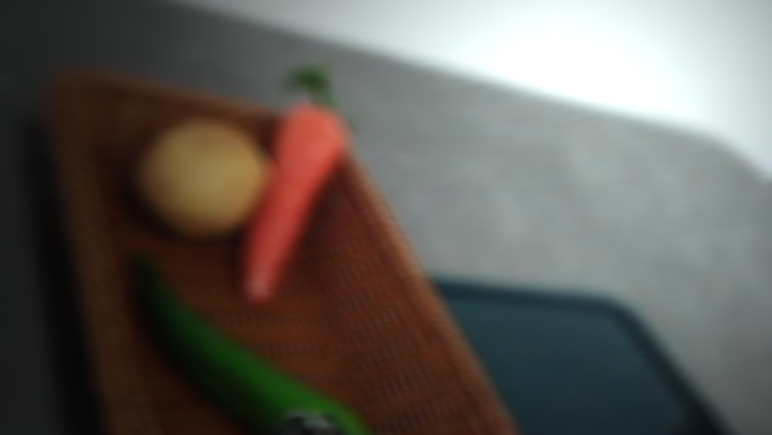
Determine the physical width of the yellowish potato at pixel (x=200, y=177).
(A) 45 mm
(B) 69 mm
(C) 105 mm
B
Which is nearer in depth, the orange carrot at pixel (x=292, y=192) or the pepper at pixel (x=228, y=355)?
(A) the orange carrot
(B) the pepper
B
